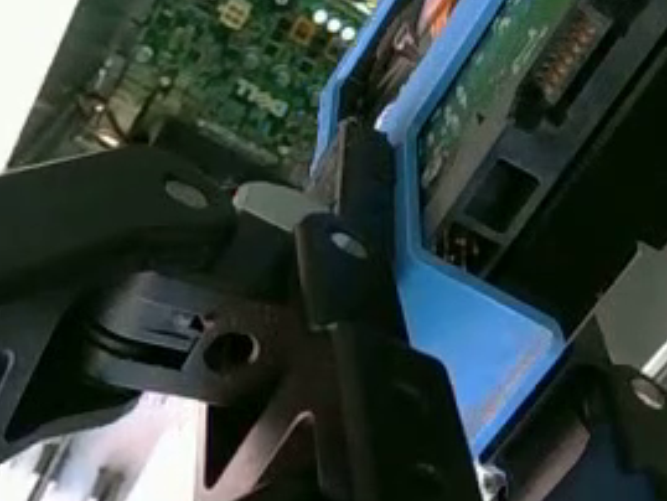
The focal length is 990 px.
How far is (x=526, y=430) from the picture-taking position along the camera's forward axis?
0.135m

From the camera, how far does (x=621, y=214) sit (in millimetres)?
132

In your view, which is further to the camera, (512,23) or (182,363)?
(512,23)

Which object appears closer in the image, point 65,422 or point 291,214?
point 65,422

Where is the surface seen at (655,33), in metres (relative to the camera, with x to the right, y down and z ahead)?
(0.040, -0.027, 0.121)

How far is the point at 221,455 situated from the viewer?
0.110m

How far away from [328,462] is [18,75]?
0.887 ft

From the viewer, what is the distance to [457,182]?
0.138m

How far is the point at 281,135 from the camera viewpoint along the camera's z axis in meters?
0.479

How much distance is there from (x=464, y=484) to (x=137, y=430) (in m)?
0.513

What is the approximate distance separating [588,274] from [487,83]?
0.103ft

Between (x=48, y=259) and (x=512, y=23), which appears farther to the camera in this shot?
(x=512, y=23)

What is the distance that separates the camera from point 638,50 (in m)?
0.122

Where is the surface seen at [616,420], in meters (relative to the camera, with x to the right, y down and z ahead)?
(0.035, 0.021, 0.120)

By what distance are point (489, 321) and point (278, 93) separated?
35.2 centimetres

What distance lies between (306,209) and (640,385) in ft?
0.168

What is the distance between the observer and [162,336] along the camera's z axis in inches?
4.26

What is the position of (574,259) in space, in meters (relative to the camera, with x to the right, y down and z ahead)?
(0.033, 0.001, 0.135)

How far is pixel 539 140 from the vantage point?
13.0 centimetres

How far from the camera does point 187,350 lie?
110 millimetres

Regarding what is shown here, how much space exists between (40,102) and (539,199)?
0.255m
